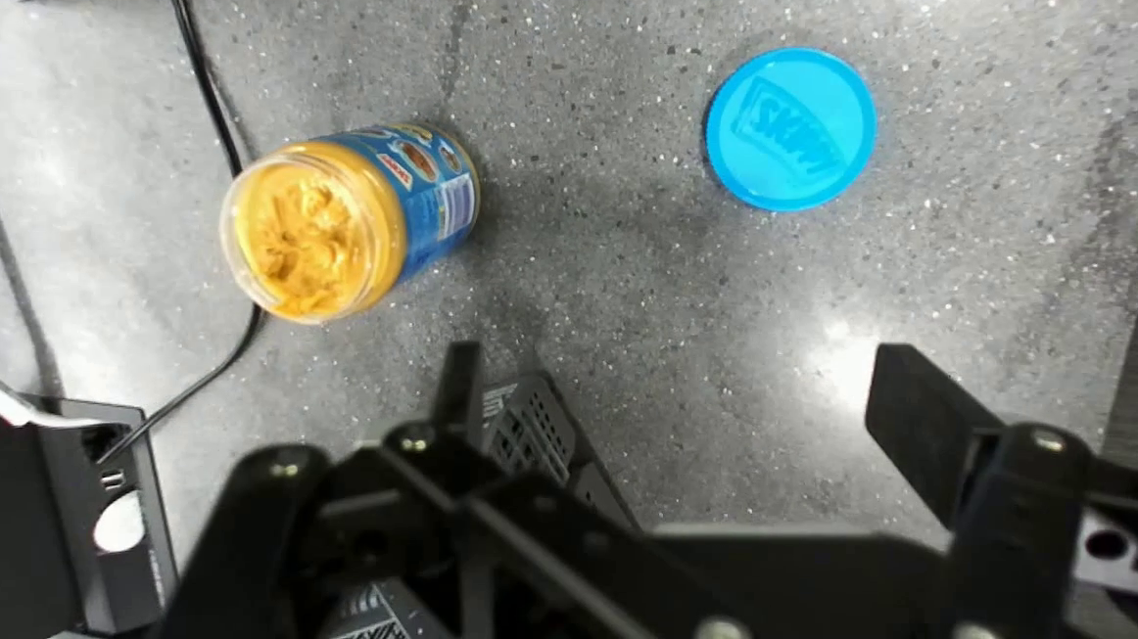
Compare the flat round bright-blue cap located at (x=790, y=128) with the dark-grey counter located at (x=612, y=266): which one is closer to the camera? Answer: The flat round bright-blue cap
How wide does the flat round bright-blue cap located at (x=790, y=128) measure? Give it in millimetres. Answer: Approx. 73 mm
